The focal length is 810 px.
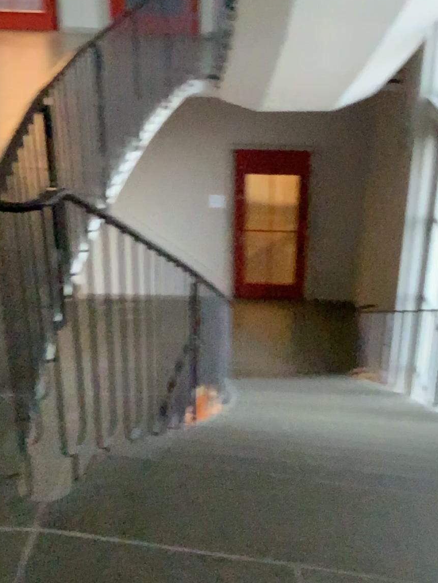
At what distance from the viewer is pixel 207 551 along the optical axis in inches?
86.9

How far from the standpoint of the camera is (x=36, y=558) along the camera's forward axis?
2189 millimetres

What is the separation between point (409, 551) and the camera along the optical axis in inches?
86.5

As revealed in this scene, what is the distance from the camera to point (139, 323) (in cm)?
305

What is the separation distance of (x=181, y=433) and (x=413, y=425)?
1630mm

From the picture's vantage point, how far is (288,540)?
7.36 ft

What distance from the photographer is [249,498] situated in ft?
7.94

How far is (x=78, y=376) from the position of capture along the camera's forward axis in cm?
286

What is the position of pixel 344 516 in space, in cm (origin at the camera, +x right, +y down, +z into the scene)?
(36, 65, 233)

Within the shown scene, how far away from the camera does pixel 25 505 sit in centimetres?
239

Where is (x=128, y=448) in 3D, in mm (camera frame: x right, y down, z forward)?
(-305, 531, 2778)

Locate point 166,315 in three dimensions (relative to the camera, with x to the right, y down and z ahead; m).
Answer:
(-0.21, 0.10, 3.30)

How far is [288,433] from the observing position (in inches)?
142
